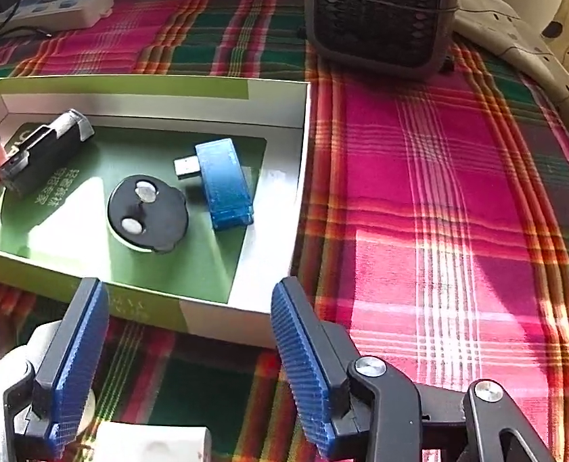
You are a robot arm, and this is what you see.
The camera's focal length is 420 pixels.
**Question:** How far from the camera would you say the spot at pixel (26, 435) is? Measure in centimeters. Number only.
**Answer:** 5.9

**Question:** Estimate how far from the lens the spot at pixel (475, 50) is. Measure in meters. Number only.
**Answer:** 0.349

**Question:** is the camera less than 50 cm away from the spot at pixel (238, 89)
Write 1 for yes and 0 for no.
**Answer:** 1

